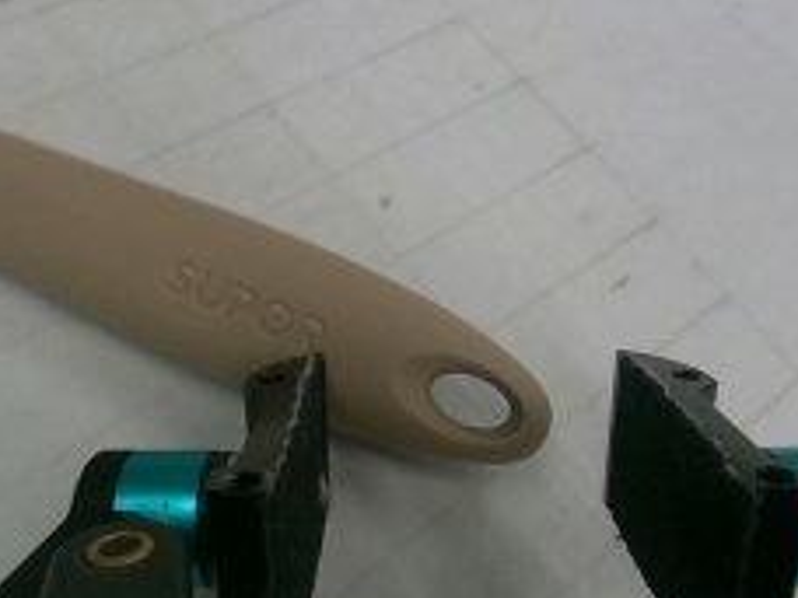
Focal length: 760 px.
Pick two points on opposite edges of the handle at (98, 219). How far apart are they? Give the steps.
True size ≈ 2.0 cm
Edge pixels: (65, 301), (117, 175)
Size in the image = √((117 - 65)² + (301 - 175)²) = 136 px
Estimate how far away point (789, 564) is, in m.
0.068
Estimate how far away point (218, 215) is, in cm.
9.7
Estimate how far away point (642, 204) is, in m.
0.144
